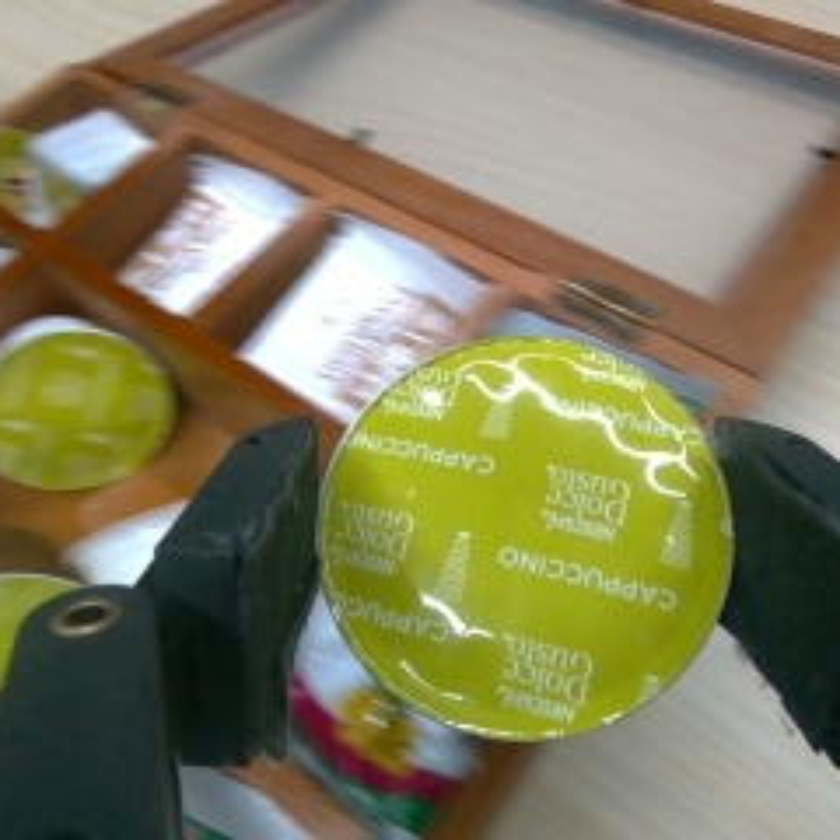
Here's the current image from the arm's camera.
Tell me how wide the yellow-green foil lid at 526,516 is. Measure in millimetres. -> approx. 45 millimetres
